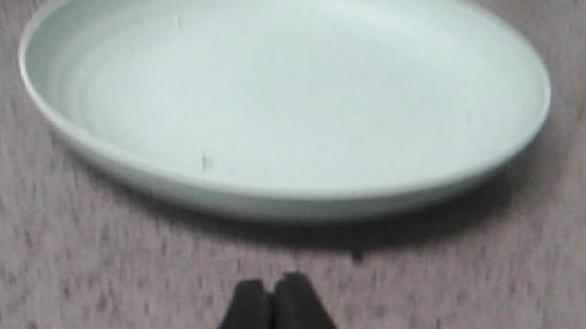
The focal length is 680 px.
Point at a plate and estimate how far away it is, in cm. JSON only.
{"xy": [272, 88], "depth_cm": 28.4}
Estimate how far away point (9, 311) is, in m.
0.180
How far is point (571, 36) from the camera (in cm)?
36.2
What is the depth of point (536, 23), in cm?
37.5
